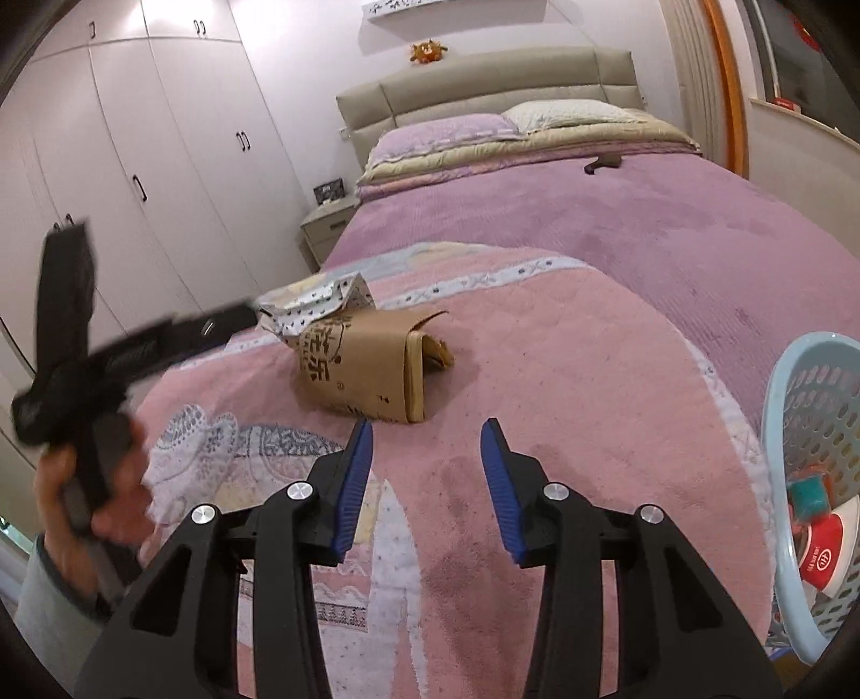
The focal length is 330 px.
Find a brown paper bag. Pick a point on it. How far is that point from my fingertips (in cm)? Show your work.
Where the fingertips would meet: at (432, 440), depth: about 12.9 cm
Brown paper bag: at (363, 362), depth: about 17.1 cm
Forward = object depth - fingertip depth = 17.1 - 12.9 = 4.2 cm
Right of the fingertips: about -3.6 cm
Down from the fingertips: about -3.0 cm
Total distance = sqrt(forward^2 + right^2 + down^2) = sqrt(4.2^2 + (-3.6)^2 + (-3.0)^2) = 6.3 cm
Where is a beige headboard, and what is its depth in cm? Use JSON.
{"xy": [497, 81], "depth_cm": 139.7}
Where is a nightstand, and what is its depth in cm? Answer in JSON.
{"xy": [323, 227], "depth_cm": 188.7}
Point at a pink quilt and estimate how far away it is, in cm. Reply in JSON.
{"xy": [592, 384], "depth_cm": 15.8}
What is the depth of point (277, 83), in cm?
149.4
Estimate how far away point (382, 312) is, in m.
0.201
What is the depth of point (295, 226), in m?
1.931
